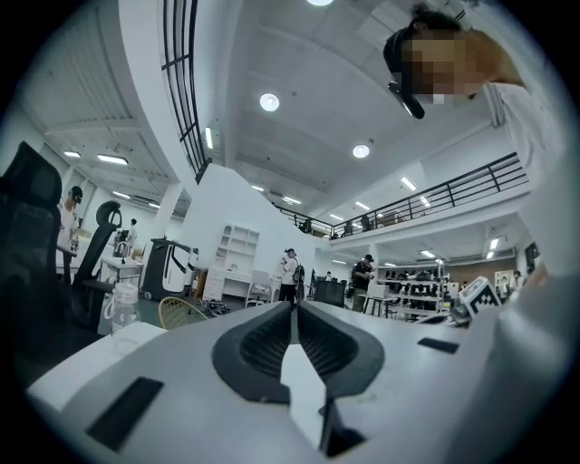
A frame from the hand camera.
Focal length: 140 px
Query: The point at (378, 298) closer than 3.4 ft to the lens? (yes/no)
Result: No.
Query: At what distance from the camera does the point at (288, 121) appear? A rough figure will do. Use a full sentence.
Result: In camera coordinates, the point at (288, 121) has a depth of 13 ft.
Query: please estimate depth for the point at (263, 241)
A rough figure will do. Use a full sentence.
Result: From where the picture was taken, the point at (263, 241) is about 12 ft away.
